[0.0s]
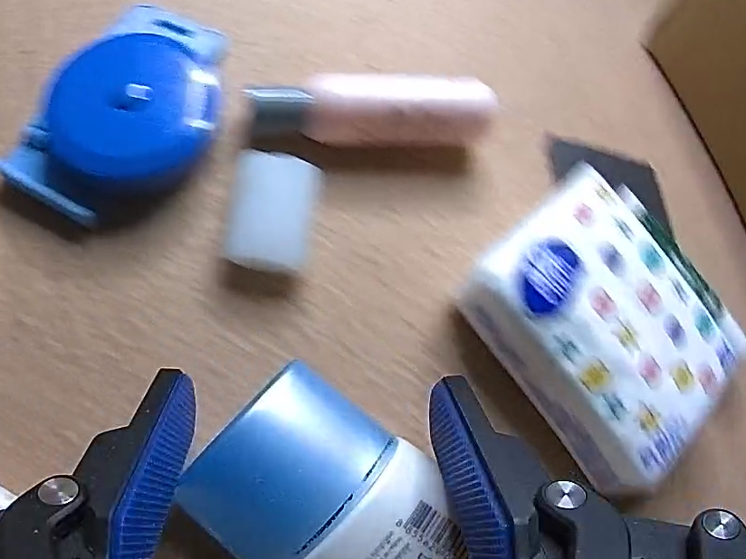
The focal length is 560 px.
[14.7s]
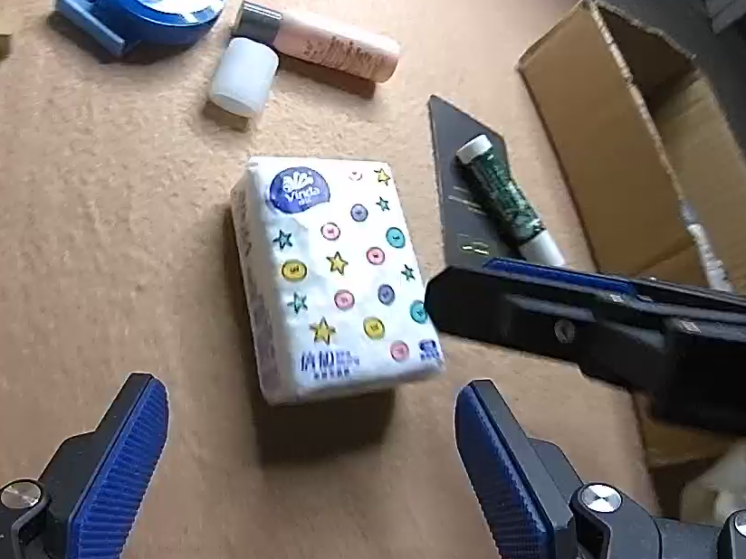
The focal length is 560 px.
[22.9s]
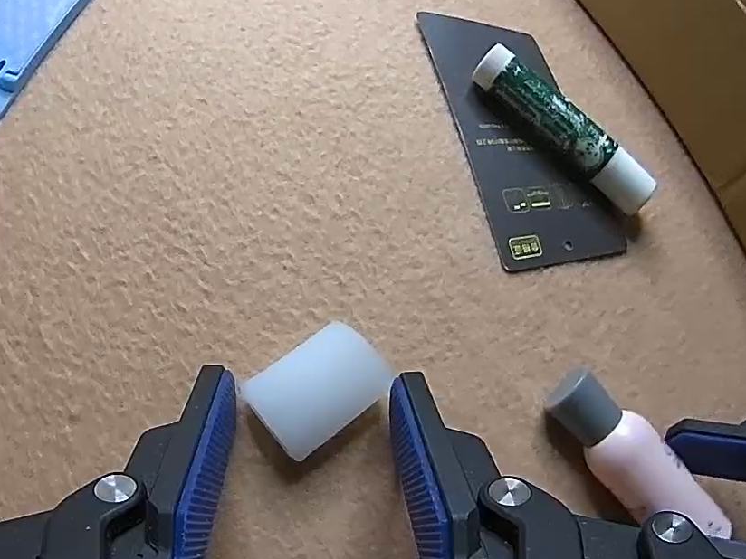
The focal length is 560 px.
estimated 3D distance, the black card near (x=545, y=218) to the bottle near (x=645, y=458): 80 mm
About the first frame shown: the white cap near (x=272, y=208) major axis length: 33 mm
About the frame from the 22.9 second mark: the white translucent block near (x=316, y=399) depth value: 121 mm
